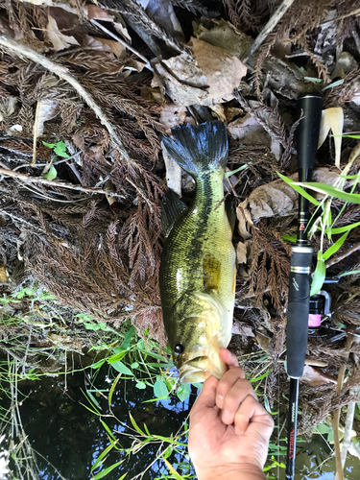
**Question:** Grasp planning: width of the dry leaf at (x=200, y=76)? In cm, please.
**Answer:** ~9.3 centimeters

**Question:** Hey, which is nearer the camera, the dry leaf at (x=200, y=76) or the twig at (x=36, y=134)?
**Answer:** the dry leaf

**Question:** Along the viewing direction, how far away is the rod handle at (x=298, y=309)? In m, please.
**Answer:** ~0.504 meters

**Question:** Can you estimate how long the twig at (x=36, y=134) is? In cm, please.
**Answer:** ~11.3 centimeters

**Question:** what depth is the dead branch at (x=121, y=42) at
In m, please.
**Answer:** ~0.484 meters

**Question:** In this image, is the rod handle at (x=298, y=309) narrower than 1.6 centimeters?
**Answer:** no

